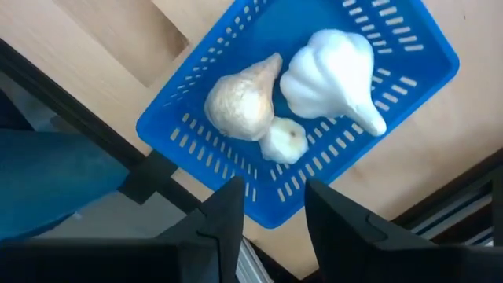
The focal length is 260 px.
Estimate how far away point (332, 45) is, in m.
0.144
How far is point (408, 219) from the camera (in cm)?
24.5
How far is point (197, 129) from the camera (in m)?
0.184
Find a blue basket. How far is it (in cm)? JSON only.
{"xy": [262, 27], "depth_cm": 17.3}
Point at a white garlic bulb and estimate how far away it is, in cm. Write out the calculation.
Location: (238, 104)
Opposite edges: (212, 89), (271, 98)
Apparent size = √((271 - 212)² + (98 - 89)²) = 60 px
Real size ≈ 3.6 cm
Depth = focal length · real size / apparent size = 260 · 3.6 / 60 = 15.6 cm
